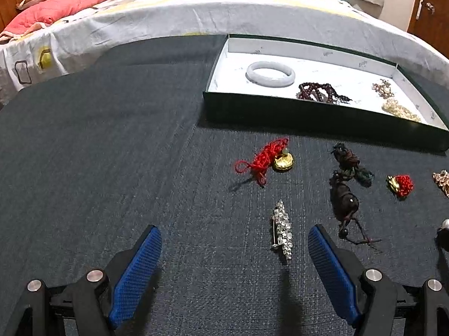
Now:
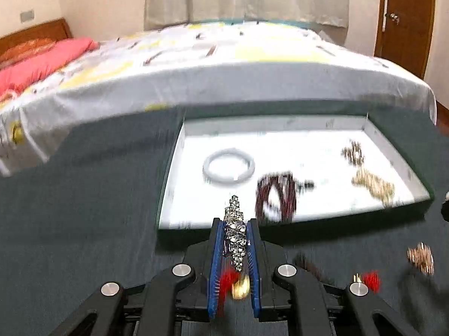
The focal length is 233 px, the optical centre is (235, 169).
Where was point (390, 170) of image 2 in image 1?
[415, 110]
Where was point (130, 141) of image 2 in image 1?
[170, 54]
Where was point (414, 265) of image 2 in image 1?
[439, 185]
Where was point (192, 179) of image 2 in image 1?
[235, 79]
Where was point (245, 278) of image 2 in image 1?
[288, 155]
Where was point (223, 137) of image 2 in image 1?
[264, 56]
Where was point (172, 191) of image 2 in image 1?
[216, 82]
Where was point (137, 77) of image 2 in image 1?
[179, 6]
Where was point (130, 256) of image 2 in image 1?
[167, 129]
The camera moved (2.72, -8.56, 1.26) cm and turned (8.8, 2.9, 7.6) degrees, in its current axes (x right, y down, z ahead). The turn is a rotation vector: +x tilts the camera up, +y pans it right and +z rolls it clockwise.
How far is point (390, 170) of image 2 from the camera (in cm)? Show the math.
Same point in image 1: (415, 110)
Lens distortion: too large to triangulate
Depth ≈ 29.6 cm
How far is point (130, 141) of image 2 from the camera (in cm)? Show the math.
Same point in image 1: (170, 54)
Lens distortion: too large to triangulate
Depth ≈ 39.3 cm
